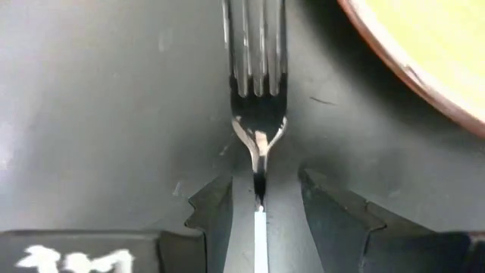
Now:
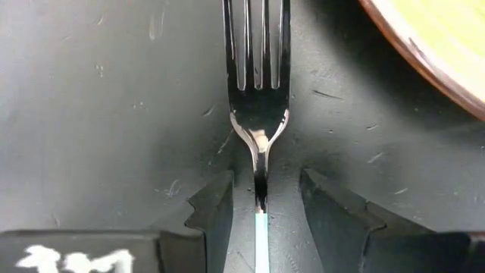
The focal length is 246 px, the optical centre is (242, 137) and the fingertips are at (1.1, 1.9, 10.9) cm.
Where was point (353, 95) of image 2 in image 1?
[349, 101]
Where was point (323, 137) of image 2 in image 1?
[322, 140]
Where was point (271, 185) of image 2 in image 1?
[270, 186]
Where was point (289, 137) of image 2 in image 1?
[288, 141]
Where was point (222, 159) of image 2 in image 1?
[225, 162]
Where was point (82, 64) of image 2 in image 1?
[98, 70]
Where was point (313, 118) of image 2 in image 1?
[311, 123]
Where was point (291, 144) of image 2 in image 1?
[290, 147]
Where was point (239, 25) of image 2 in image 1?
[240, 37]
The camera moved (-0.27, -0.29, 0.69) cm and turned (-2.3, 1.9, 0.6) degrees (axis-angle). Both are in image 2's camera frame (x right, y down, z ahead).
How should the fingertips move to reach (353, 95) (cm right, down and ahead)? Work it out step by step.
In image 1: (349, 101)
Lens distortion: small
Corrected for the turn = (349, 101) rotated by (2.3, -1.9, -0.6) degrees = (340, 90)
Disparity in x = 340 - 353 = -13 px
Pixels from centre = 340 - 242 = 98 px
Depth = (focal length * move right - pixels from centre * move ahead) / disparity = (246 * (-0.27) - 98 * 0.69) / (-13) = (-66.42 - 67.62) / (-13) = -134.04 / (-13) = 10.3 cm
Right of the camera = (x - centre x) * depth / focal length = (353 - 242) * 10.3 / 246 = 4.6 cm
Down from the camera = (y - centre y) * depth / focal length = (95 - 137) * 10.3 / 246 = -1.8 cm
From the fingertips = (right, down, depth) - fingertips = (4.6, -1.8, 10.3) - (1.1, 1.9, 10.9) = (3.5, -3.7, -0.6) cm
Between the fingers? no
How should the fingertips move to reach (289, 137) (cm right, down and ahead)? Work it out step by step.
In image 1: (288, 141)
Lens distortion: small
Corrected for the turn = (288, 141) rotated by (2.3, -1.9, -0.6) degrees = (280, 131)
Disparity in x = 280 - 289 = -9 px, too small to triangulate
Depth by eye ~ 10.6 cm
Right of the camera = (x - centre x) * depth / focal length = (289 - 242) * 10.6 / 246 = 2.0 cm
Down from the camera = (y - centre y) * depth / focal length = (137 - 137) * 10.6 / 246 = 0.0 cm
From the fingertips = (right, down, depth) - fingertips = (2.0, 0.0, 10.6) - (1.1, 1.9, 10.9) = (0.9, -1.9, -0.3) cm
Between the fingers? no
